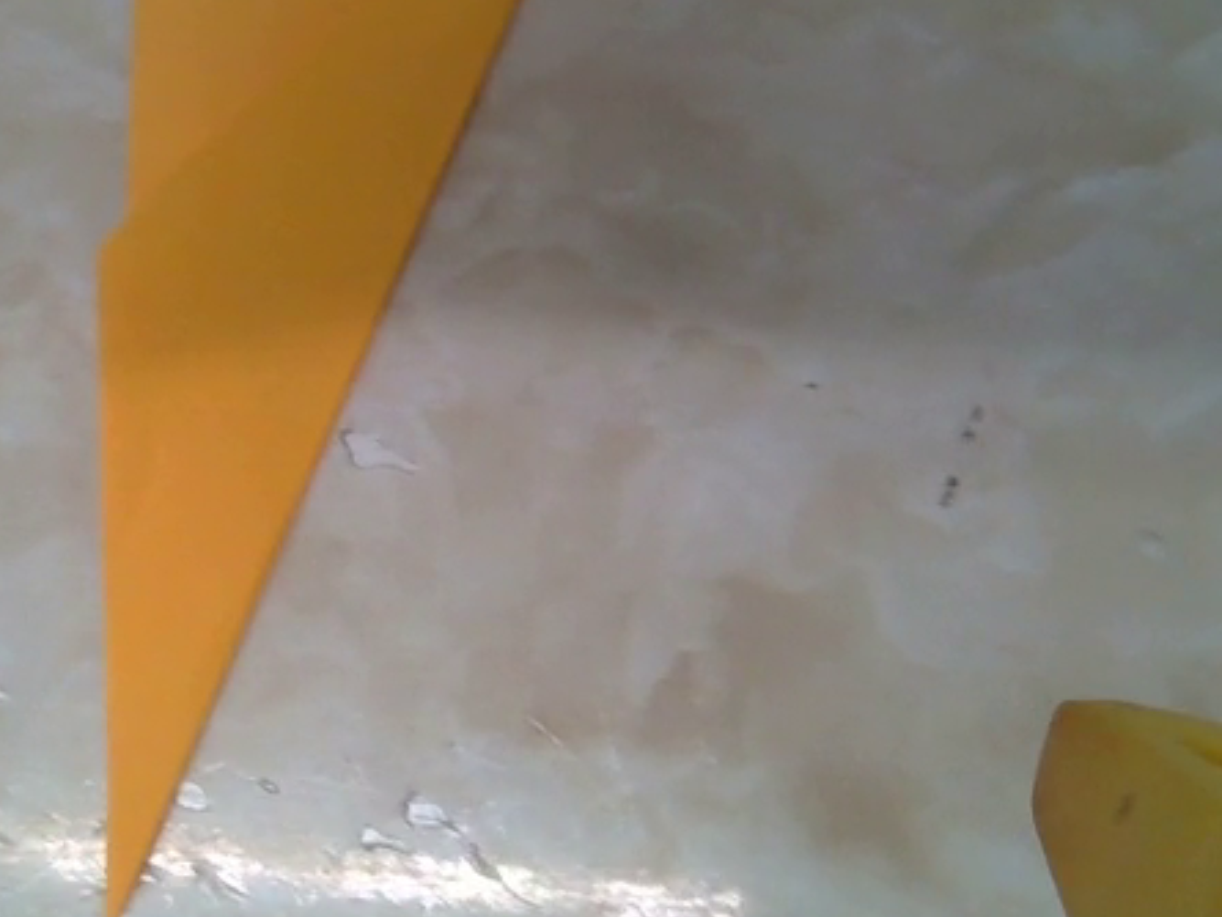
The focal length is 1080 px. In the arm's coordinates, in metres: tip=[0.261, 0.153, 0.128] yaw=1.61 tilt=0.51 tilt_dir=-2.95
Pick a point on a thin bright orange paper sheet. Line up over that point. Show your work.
Thin bright orange paper sheet: pixel (303, 83)
Going straight down, the gripper lands at: (557, 558)
Error right in the image ≈ -0.048 m
Error up in the image ≈ 0.094 m
Image right, in the arm's axes = (cos(yaw), sin(yaw)) = (cos(1.61), sin(1.61)) = (-0.039, 0.999)
Image up, in the arm's axes = (-sin(yaw), cos(yaw)) = (-0.999, -0.039)
Move = error right * image right + error up * image up = -0.048 * (-0.039, 0.999) + 0.094 * (-0.999, -0.039) = (-0.092, -0.052) m
Goal = tip + move = (0.261, 0.153) + (-0.092, -0.052) = (0.169, 0.101) m
Length of the move = sqrt((-0.092)^2 + (-0.052)^2) = 0.106 m
Lined up to begin with (within 0.02 m)? 0.106 >= 0.02, so no
